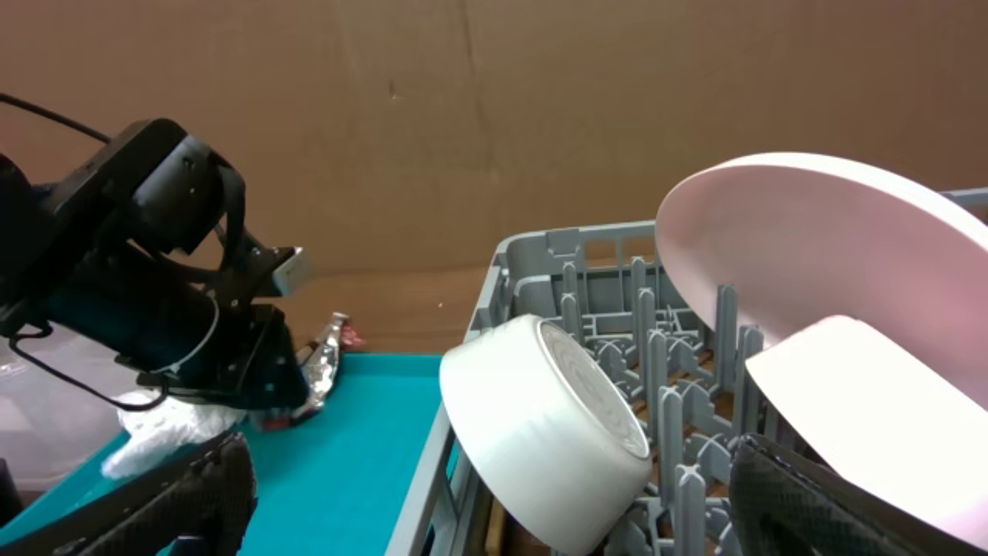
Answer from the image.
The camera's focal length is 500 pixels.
In this image, is the grey rack at (615, 303) less than 10 cm from the tips of the fingers?
=> No.
how far forward along the tool axis is the pale pink round bowl at (831, 240) relative to the finger tips
=> 15.4 cm.
Should the hand be moved left or right to match up with the pale pink round bowl at (831, 240)?
=> Right.
